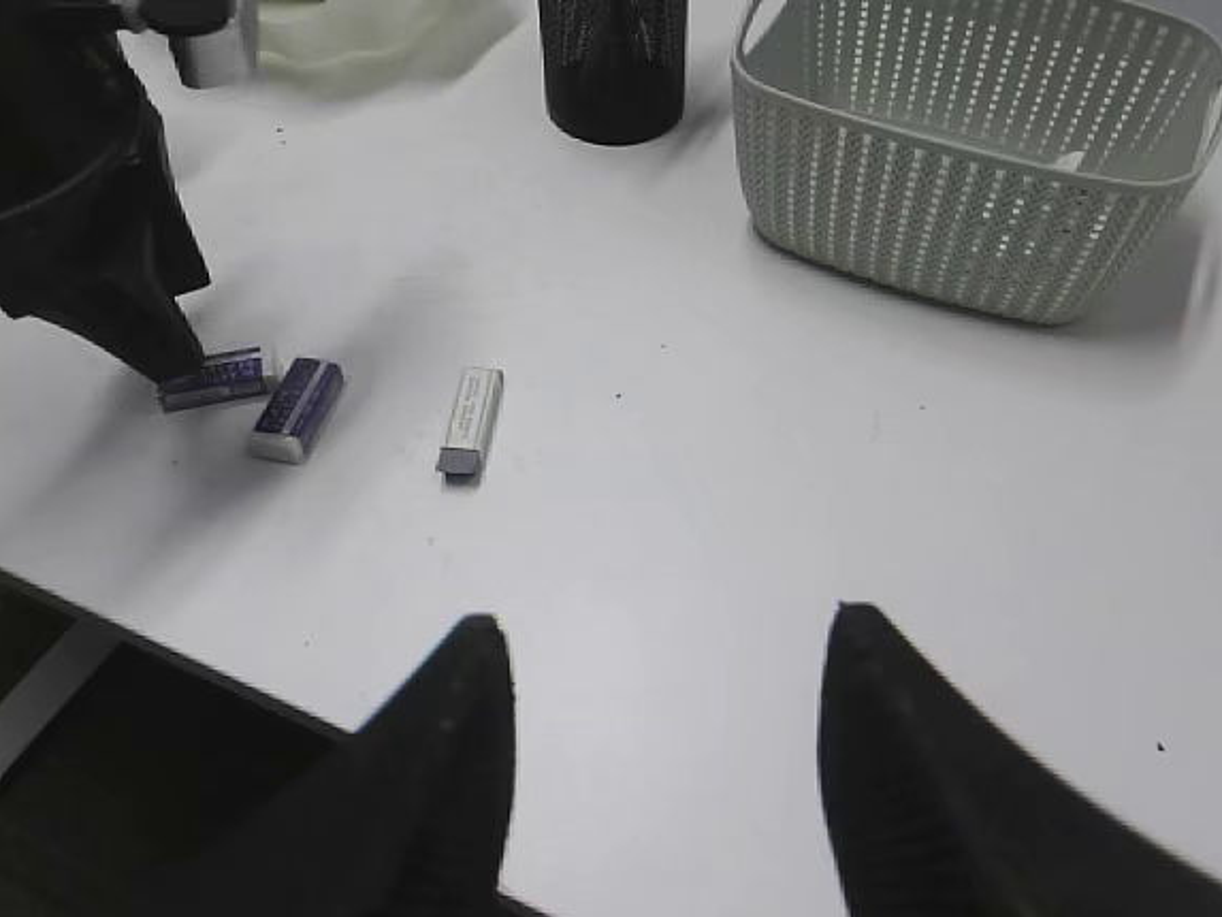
Question: Keeping the basket at (979, 154) where it is, which way must the blue-and-white eraser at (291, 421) be moved to reach it, right or left?
Answer: right

Question: Image-space vertical direction needed to move the basket at (979, 154) onto the blue-and-white eraser: up or down?
Answer: down

Question: Would the robot find the blue-and-white eraser narrow enough for its fingers, which open to 1 cm?
Answer: No

